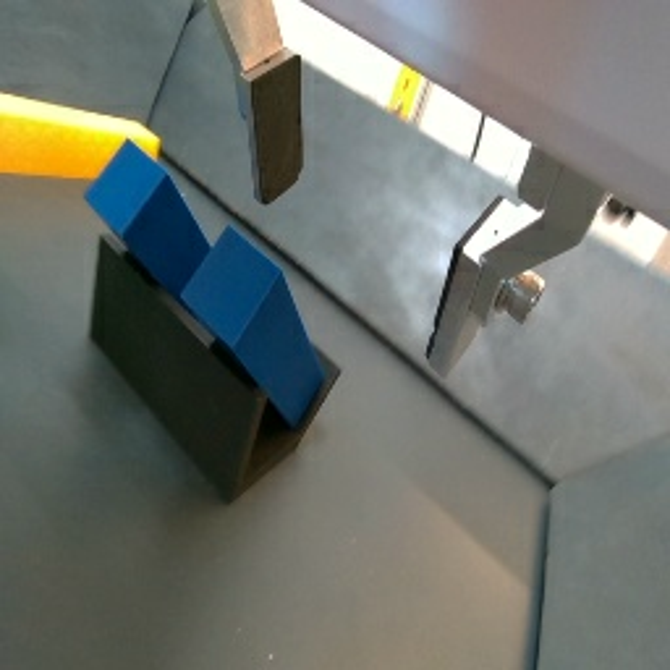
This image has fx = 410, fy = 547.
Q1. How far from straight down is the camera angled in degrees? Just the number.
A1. 66

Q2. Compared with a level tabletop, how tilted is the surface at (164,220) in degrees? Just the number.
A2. 90

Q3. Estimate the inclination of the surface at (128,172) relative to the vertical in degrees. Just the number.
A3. 38

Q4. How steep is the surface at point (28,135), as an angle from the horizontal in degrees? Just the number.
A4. 88

